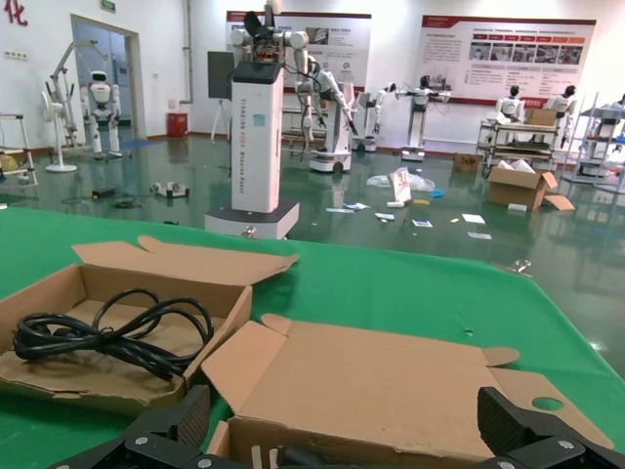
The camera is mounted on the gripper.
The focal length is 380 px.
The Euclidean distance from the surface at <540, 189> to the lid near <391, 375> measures 14.7 ft.
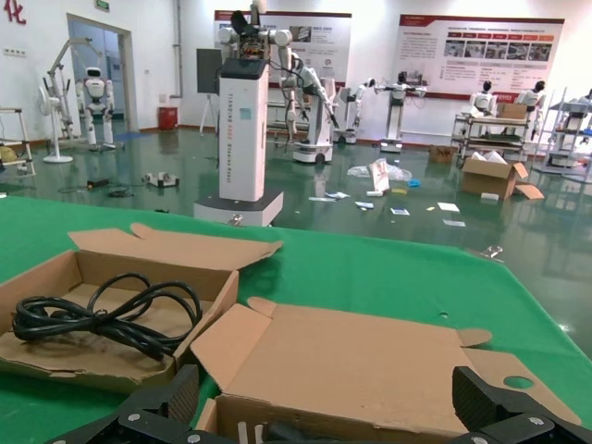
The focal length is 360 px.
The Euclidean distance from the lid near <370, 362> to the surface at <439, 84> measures 22.0 ft.
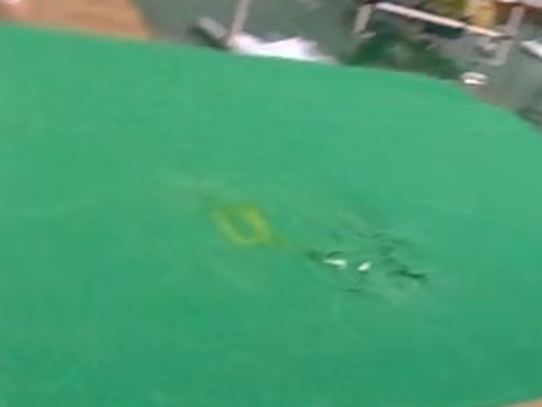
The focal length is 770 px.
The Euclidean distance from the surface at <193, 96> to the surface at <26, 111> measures 0.5 ft.
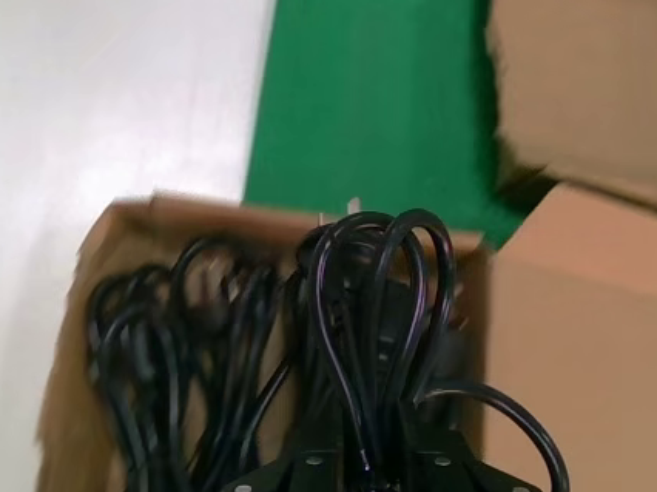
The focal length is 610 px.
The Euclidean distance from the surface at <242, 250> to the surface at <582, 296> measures 0.7 ft.
